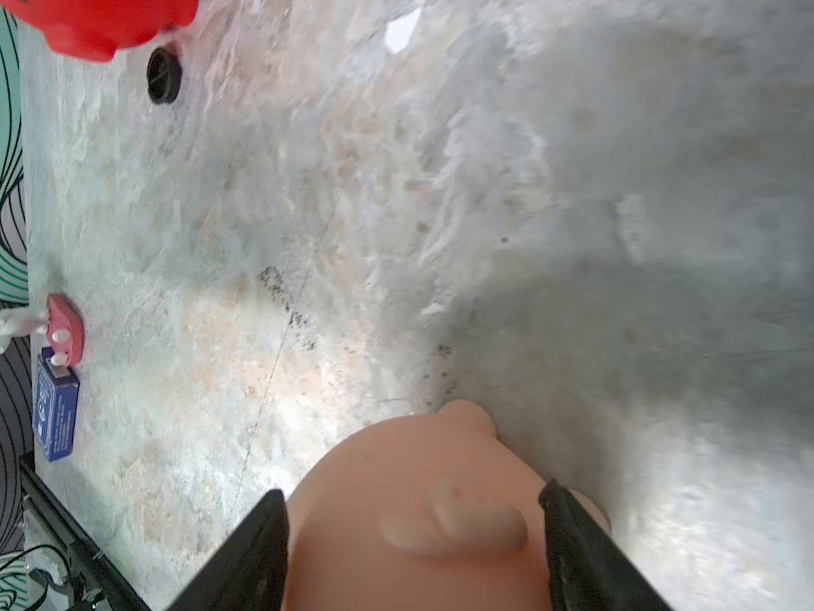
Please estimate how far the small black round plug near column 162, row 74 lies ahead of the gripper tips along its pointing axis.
approximately 24.2 centimetres
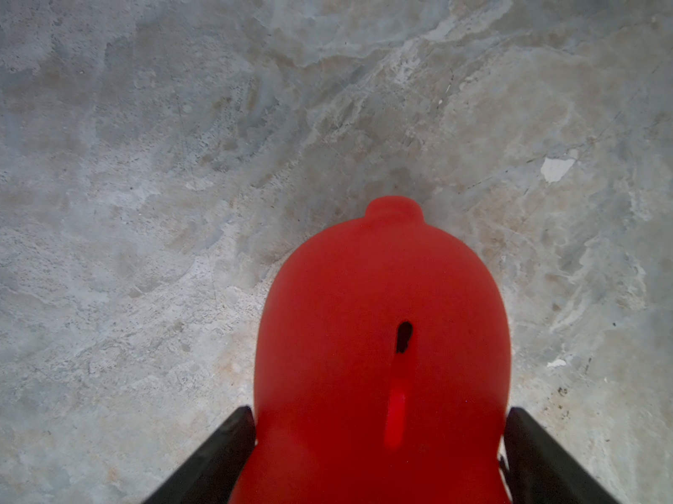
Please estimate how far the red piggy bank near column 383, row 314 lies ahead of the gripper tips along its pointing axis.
approximately 1.0 centimetres
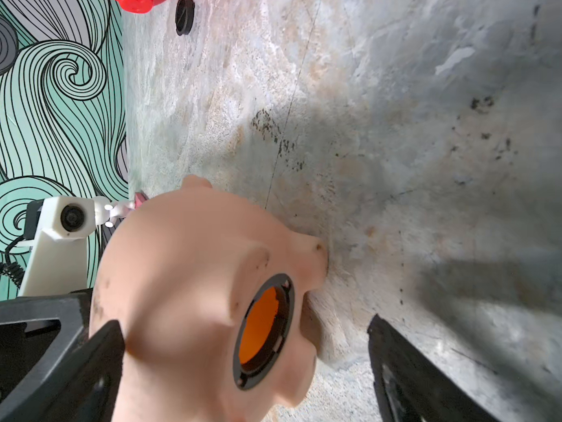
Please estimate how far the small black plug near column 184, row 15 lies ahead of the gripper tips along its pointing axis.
approximately 24.6 centimetres
